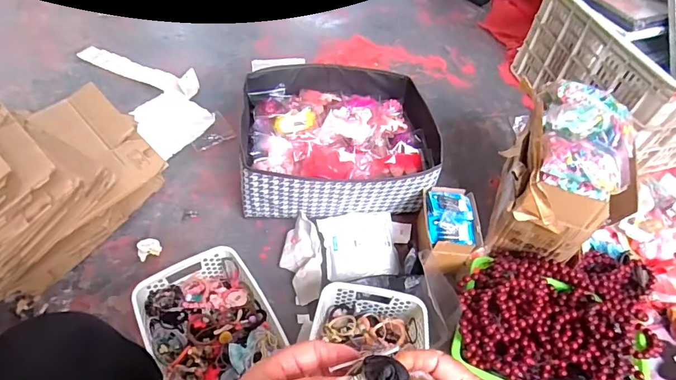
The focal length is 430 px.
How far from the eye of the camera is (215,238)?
0.926 meters

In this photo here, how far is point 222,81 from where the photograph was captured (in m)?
1.270

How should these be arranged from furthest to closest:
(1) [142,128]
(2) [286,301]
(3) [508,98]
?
(3) [508,98] > (1) [142,128] > (2) [286,301]

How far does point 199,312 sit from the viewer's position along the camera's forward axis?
76.1cm

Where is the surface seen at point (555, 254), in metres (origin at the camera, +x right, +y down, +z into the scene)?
(0.444, 0.132, 0.877)

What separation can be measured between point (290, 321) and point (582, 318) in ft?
1.709

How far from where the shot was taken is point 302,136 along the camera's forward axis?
0.932 metres

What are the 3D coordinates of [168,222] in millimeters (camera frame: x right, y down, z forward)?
(-372, 72, 943)

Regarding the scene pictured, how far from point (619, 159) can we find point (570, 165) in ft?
0.298

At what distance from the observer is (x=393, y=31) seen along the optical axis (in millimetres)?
1523

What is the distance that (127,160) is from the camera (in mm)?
933

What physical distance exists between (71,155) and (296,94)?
513mm

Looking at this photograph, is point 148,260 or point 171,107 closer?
point 148,260

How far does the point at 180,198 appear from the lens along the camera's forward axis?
0.987m

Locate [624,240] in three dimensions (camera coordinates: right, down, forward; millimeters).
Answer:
(667, 118, 1001)

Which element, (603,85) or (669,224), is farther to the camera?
(603,85)

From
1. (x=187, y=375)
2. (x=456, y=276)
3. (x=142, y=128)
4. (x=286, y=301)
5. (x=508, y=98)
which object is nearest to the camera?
(x=187, y=375)

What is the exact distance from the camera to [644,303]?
863mm

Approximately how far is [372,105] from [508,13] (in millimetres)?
948

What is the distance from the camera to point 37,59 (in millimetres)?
1247

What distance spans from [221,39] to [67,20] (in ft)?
1.597

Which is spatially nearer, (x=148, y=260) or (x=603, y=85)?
(x=148, y=260)

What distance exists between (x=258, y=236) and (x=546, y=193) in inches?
22.87
